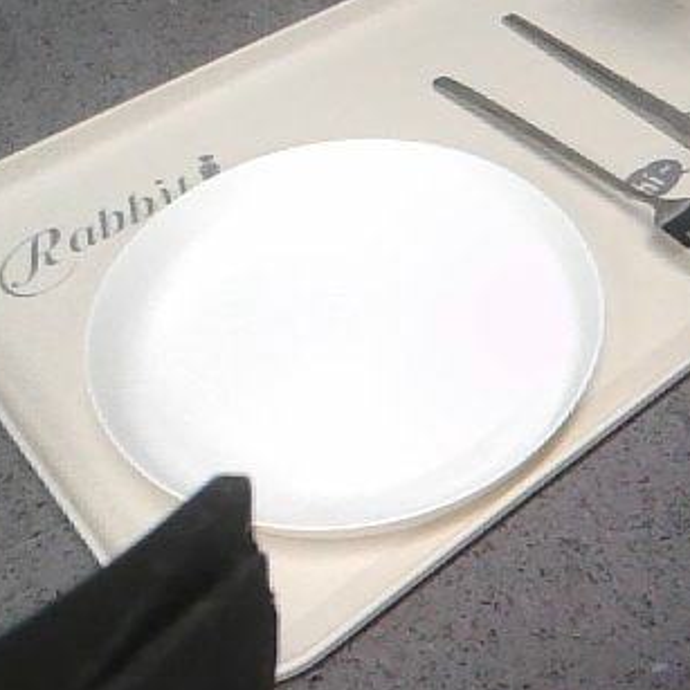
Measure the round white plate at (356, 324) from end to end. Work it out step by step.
Physical size ≈ 18.1 cm
Edges: (88, 337), (601, 337)
Size in the image = 601 − 88 = 513 px
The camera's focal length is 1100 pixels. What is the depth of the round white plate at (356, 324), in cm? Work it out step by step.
Depth = focal length × physical size ÷ size in the image = 1100 × 18.1 ÷ 513 = 38.8 cm
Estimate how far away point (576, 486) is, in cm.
36.7
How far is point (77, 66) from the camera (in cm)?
53.0
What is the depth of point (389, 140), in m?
0.454
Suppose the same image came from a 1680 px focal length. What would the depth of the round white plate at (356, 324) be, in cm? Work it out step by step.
Depth = focal length × physical size ÷ size in the image = 1680 × 18.1 ÷ 513 = 59.3 cm
